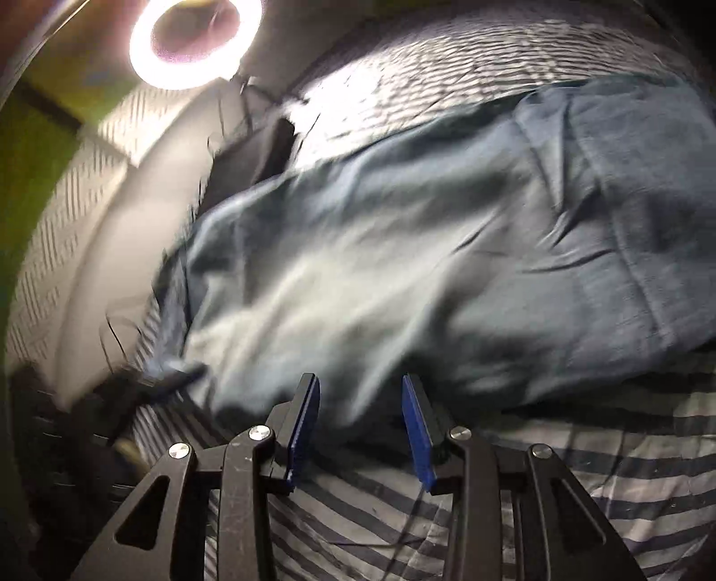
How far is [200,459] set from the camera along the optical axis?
6.4 centimetres

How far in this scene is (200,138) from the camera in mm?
594

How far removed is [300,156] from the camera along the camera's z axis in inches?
14.58

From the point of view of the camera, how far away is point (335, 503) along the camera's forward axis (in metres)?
0.155

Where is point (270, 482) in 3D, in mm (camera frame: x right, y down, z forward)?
(-24, 49, 62)

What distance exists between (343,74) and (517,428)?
0.733 m

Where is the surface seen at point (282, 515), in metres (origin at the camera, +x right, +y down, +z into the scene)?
(-0.061, 0.167, 0.168)

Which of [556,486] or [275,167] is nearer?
[556,486]

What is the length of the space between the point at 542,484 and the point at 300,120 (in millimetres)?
608

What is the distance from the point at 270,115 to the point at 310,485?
86.1 centimetres

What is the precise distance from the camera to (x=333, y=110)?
1.295ft

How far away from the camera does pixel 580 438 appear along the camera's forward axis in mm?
94

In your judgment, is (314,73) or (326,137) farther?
(314,73)

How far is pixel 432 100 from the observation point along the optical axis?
0.853 ft

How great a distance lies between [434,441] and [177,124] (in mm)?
864

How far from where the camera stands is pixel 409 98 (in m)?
0.287
